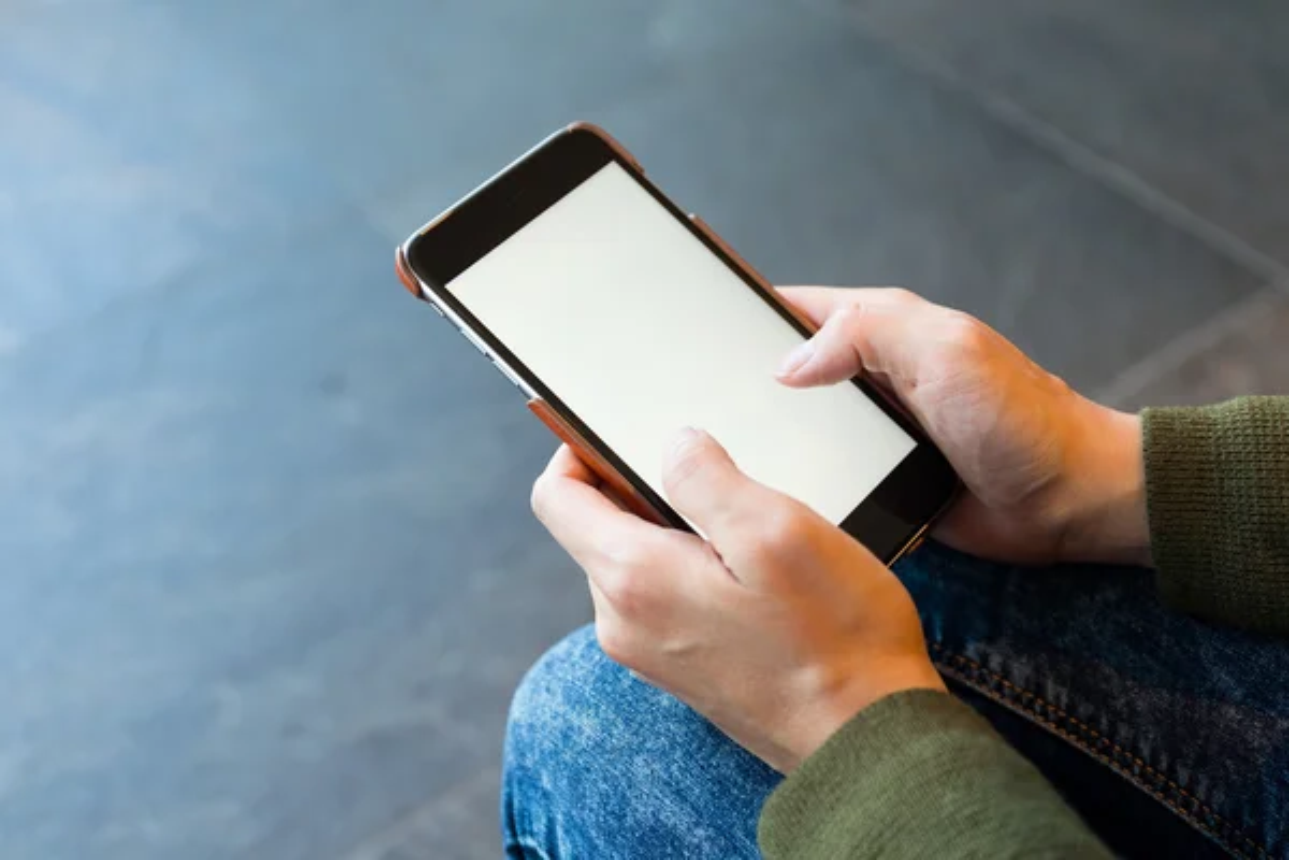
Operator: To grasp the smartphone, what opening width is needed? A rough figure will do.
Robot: About 7 cm.
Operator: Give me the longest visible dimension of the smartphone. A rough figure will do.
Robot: Around 15 cm, longest side.
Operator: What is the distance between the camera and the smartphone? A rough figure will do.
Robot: Approximately 50 cm.
